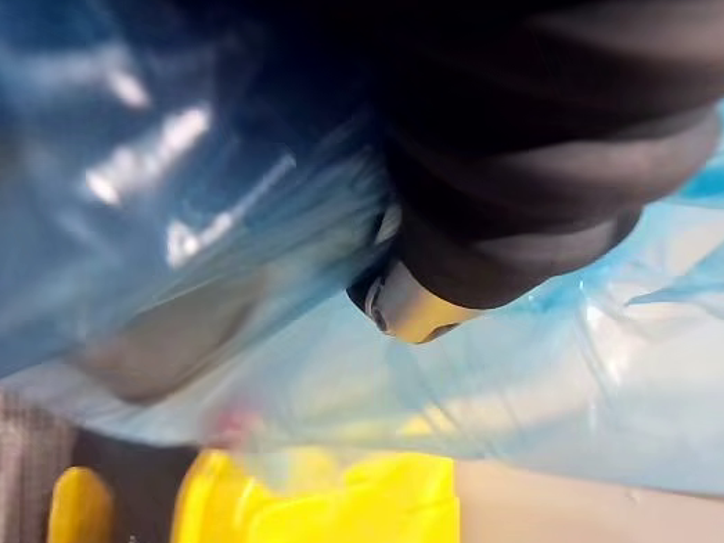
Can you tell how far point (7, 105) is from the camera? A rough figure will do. I'd say 6 cm.
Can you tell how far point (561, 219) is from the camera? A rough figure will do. I'd say 6 cm.
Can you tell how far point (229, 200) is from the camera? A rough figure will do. I'd say 8 cm.
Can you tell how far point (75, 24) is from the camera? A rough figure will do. I'd say 6 cm.
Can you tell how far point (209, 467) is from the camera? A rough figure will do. I'd say 24 cm.
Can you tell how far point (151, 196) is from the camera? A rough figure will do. I'd say 7 cm.
